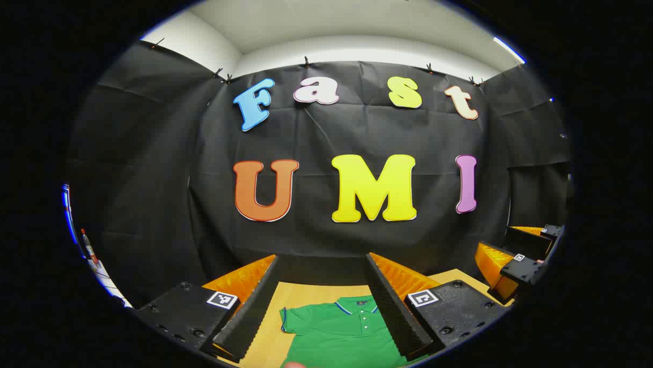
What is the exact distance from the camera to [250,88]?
30.81 inches

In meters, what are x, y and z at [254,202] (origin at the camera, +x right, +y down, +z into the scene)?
(-0.294, 0.086, 0.655)

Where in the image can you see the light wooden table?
[264, 345]

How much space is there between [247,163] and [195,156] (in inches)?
11.11

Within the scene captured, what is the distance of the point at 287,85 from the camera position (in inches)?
30.29

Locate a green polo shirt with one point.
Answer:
[342, 334]

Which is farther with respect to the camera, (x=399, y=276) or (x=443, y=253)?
(x=443, y=253)

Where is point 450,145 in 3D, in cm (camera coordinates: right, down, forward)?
(56.3, -19.9, 61.4)

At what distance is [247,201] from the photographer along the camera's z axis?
657mm

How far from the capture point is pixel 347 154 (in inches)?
25.91

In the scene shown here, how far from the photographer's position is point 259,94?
0.77m

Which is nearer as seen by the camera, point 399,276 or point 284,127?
point 399,276

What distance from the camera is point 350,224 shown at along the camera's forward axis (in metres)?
0.61

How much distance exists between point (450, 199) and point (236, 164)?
93.8 cm

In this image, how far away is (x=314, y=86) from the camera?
0.76m

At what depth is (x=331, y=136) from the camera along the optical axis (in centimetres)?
68.4

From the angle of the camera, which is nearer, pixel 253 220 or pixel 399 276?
pixel 399 276

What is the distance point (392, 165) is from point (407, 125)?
24.5 cm

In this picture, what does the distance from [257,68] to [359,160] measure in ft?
3.34
